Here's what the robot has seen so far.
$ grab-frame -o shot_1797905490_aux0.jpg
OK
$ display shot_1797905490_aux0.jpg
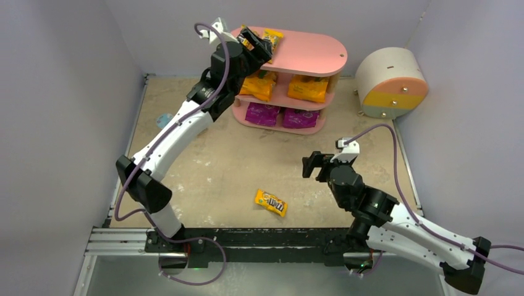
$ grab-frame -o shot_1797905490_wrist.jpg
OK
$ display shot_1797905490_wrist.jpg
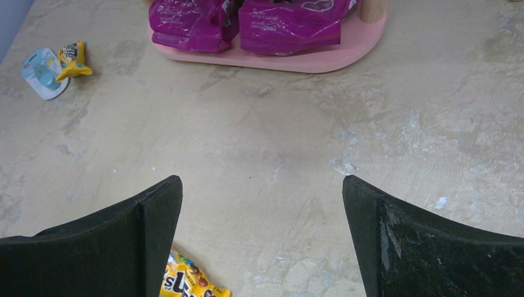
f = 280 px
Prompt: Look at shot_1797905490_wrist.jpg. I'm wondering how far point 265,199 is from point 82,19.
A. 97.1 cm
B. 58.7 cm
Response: B

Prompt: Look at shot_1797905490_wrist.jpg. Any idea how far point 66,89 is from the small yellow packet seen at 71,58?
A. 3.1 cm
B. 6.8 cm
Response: B

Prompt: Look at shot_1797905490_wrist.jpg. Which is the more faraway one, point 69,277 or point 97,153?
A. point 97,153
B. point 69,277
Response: A

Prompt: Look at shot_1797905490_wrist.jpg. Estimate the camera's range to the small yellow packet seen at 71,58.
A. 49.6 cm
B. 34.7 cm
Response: A

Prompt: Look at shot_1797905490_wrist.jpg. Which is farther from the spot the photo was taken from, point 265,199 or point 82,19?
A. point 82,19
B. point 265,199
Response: A

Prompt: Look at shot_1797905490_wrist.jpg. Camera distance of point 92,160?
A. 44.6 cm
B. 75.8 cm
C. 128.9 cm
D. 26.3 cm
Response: A

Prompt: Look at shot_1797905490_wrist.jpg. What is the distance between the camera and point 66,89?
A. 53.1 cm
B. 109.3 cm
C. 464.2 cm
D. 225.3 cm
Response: A

